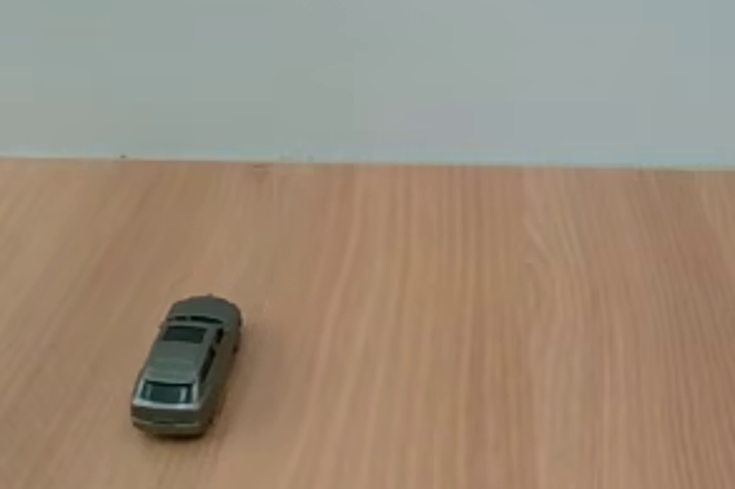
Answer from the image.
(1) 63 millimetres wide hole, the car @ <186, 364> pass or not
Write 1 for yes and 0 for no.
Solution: 1
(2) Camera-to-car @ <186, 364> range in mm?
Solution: It's roughly 321 millimetres from the lens.
